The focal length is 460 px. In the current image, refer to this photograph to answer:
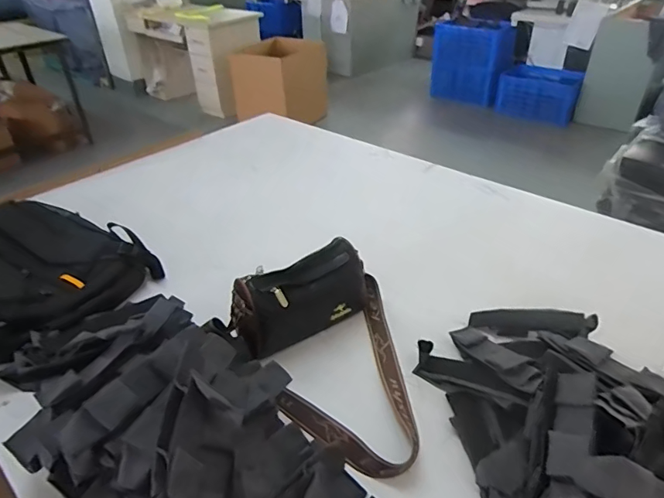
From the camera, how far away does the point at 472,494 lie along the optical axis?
1.969 ft

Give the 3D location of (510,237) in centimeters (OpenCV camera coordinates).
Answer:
(46.0, -3.1, 119.8)

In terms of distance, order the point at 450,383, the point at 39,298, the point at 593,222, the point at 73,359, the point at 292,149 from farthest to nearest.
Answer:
1. the point at 292,149
2. the point at 593,222
3. the point at 39,298
4. the point at 450,383
5. the point at 73,359

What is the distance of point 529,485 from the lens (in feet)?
1.82

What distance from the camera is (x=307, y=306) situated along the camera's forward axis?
0.80 meters

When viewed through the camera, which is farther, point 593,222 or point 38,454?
point 593,222

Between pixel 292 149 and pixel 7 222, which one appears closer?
pixel 7 222

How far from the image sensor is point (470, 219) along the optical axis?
4.133ft

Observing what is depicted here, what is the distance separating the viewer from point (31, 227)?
1151mm

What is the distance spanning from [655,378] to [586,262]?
514 mm

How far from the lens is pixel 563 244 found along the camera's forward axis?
3.811 ft

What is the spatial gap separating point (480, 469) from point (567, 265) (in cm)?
67.7

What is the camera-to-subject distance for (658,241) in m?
1.08

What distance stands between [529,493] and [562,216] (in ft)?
2.79

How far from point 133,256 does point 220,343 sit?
0.42 metres

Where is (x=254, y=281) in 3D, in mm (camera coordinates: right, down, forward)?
(-126, 53, 750)

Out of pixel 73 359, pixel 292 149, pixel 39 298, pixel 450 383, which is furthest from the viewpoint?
pixel 292 149

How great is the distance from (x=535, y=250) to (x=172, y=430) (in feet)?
3.15

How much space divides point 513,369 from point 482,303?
0.39m

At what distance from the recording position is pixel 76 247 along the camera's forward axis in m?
1.17

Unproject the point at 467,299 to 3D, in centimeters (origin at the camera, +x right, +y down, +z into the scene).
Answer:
(30.8, 11.5, 105.4)

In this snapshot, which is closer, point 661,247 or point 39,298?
point 39,298

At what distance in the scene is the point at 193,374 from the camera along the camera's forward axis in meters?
0.57
